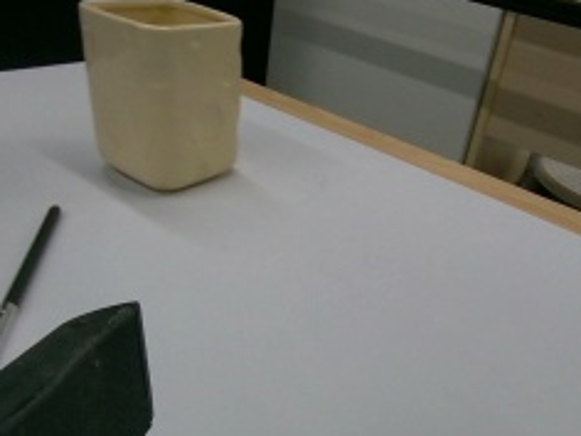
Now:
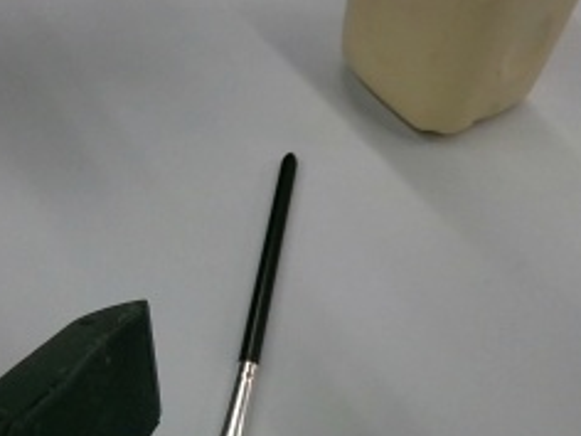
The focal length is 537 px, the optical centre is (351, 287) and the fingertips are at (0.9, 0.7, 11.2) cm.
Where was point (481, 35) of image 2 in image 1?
[169, 114]
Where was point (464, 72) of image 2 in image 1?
[168, 140]
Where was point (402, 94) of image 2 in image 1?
[138, 165]
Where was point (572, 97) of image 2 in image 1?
[272, 168]
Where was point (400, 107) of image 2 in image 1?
[139, 176]
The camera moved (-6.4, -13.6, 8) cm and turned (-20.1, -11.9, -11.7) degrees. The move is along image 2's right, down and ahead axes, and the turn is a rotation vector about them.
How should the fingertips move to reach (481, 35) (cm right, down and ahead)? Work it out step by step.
Match in image 1: (169, 114)
Lens distortion: small
Without the rotation = (169, 114) rotated by (20.1, 11.9, 11.7) degrees = (328, -146)
Shift in y = -146 - 35 = -181 px
Pixels from centre = -146 - 287 = -433 px
Depth = (focal length * move down - pixels from centre * move ahead) / shift = (537 * (-13.6) - (-433) * 8) / (-181) = (-7303.2 - (-3464)) / (-181) = -3839.2 / (-181) = 21.2 cm
Right of the camera = (x - centre x) * depth / focal length = (481 - 351) * 21.2 / 537 = 5.1 cm
Down from the camera = (y - centre y) * depth / focal length = (35 - 287) * 21.2 / 537 = -9.9 cm
Offset = (right, down, depth) - fingertips = (5.1, -9.9, 21.2) - (0.9, 0.7, 11.2) = (4.2, -10.6, 10.0) cm
Would closing now pinch that exact spot? no
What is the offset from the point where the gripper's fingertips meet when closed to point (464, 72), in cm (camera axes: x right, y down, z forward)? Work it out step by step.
Match in image 1: (168, 140)
Lens distortion: small
Without the rotation = (168, 140) rotated by (20.1, 11.9, 11.7) degrees = (322, -111)
Shift in y = -111 - 72 = -183 px
Pixels from centre = -111 - 287 = -398 px
Depth = (focal length * move down - pixels from centre * move ahead) / shift = (537 * (-13.6) - (-398) * 8) / (-183) = (-7303.2 - (-3184)) / (-183) = -4119.2 / (-183) = 22.5 cm
Right of the camera = (x - centre x) * depth / focal length = (464 - 351) * 22.5 / 537 = 4.7 cm
Down from the camera = (y - centre y) * depth / focal length = (72 - 287) * 22.5 / 537 = -9.0 cm
Offset = (right, down, depth) - fingertips = (4.7, -9.0, 22.5) - (0.9, 0.7, 11.2) = (3.8, -9.7, 11.3) cm
Would closing now pinch that exact spot? no
